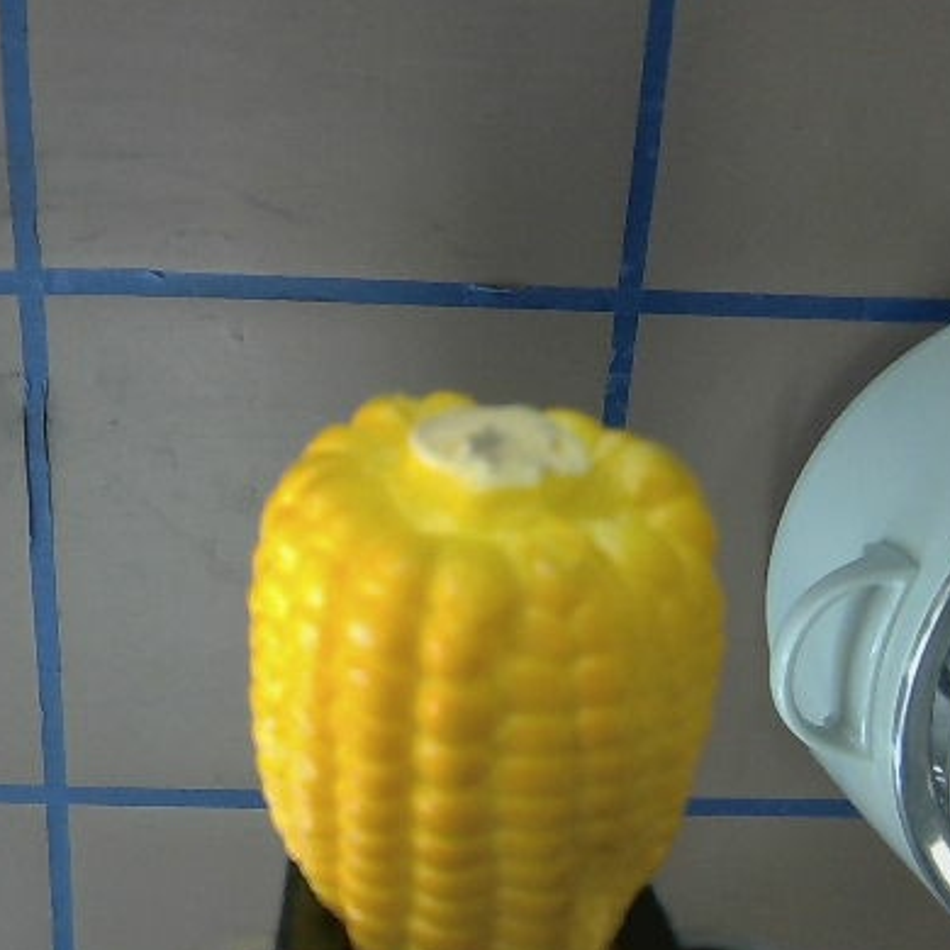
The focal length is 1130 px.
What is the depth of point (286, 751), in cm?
11.8
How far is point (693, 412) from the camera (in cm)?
47.1
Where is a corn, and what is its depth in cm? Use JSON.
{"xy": [488, 600], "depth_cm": 10.2}
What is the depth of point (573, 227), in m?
0.446
